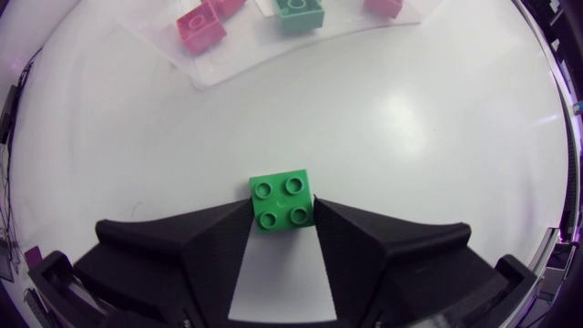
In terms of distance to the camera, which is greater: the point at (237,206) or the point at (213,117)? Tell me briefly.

The point at (213,117) is the farther one.

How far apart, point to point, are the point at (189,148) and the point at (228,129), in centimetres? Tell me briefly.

Just about 3.1 cm.

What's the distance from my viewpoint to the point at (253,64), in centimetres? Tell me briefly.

The depth is 14.1 cm.

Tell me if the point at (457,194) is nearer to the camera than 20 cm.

yes

